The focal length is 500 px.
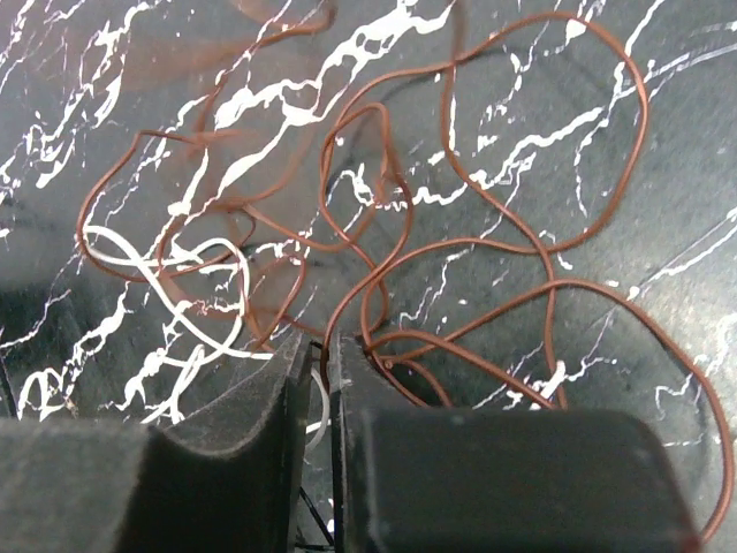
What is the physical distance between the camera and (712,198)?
0.417ft

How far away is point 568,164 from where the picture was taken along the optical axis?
14.4 centimetres

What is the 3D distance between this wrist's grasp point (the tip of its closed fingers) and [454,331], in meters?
0.041

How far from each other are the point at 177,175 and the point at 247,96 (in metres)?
0.046

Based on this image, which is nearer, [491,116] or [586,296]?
[586,296]

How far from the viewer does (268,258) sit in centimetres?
18.5

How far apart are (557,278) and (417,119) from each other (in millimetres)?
70

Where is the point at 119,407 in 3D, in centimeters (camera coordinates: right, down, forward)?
(-10.7, 5.6, 20.7)

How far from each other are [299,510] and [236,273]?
88 mm

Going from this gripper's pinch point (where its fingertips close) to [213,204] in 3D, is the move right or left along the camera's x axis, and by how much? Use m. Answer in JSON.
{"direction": "left", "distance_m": 0.048}

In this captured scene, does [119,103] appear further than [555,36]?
Yes

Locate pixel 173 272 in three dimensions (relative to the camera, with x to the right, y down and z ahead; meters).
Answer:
(-0.082, -0.002, 0.206)

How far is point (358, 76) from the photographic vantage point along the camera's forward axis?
0.594 feet

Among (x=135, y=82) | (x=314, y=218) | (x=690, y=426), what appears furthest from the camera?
(x=135, y=82)

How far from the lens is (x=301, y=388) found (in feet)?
0.402

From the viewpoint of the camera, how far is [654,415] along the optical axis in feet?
0.408

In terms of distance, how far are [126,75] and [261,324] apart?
15.8 cm

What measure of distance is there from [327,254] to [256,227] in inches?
1.37

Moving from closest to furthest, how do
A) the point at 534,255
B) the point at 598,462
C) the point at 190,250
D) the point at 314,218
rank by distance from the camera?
the point at 598,462, the point at 534,255, the point at 314,218, the point at 190,250

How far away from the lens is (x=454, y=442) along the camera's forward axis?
3.3 centimetres

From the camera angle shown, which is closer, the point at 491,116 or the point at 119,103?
the point at 491,116

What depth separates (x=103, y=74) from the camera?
254 mm

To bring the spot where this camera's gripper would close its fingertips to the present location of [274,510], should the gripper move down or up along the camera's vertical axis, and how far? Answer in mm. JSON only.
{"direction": "down", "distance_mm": 20}

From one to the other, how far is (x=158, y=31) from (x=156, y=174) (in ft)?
0.250

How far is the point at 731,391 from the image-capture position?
11.9 cm

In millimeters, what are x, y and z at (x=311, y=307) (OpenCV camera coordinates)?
(-20, 11, 173)

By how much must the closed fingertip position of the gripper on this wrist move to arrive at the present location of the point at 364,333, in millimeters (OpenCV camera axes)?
(14, -1, 14)
